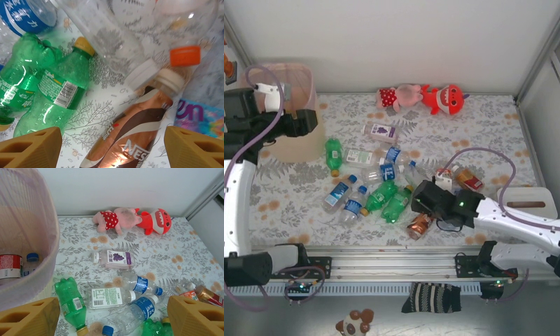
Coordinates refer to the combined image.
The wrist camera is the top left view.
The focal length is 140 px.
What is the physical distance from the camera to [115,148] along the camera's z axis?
145mm

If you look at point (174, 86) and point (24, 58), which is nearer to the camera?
point (174, 86)

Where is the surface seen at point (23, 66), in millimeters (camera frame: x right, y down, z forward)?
(-120, -23, 185)

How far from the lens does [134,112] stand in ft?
0.506

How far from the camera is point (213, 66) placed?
0.558 feet

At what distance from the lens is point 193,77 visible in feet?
0.577

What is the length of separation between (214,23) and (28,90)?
0.861 ft

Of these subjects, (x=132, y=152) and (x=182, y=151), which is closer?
(x=182, y=151)

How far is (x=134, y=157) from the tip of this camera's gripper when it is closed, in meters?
0.067

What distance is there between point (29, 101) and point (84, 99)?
0.081m

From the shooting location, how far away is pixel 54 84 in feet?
0.545

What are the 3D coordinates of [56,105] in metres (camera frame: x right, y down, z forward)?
(-0.068, 0.026, 0.166)

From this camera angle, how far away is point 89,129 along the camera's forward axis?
21.4 cm

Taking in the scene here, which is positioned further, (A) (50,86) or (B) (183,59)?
(A) (50,86)

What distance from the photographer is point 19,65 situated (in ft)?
0.606

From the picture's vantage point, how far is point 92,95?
0.699ft

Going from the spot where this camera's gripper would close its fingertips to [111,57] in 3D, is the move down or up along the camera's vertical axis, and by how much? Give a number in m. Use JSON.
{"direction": "up", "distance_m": 0.062}

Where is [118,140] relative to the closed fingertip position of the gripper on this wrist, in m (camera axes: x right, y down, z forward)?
(0.006, 0.026, 0.053)

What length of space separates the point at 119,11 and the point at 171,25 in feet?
0.251

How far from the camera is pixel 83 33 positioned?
0.525ft

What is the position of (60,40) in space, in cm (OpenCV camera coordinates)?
(-8.7, -7.2, 23.0)

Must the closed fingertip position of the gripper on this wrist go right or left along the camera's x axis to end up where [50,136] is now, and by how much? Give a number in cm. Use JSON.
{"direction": "left", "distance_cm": 3.6}

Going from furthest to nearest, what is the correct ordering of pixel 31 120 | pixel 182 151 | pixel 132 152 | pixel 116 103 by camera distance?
pixel 116 103 → pixel 31 120 → pixel 132 152 → pixel 182 151

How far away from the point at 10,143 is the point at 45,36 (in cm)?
21.1

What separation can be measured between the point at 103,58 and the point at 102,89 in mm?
62

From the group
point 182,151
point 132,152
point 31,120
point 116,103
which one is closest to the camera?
point 182,151
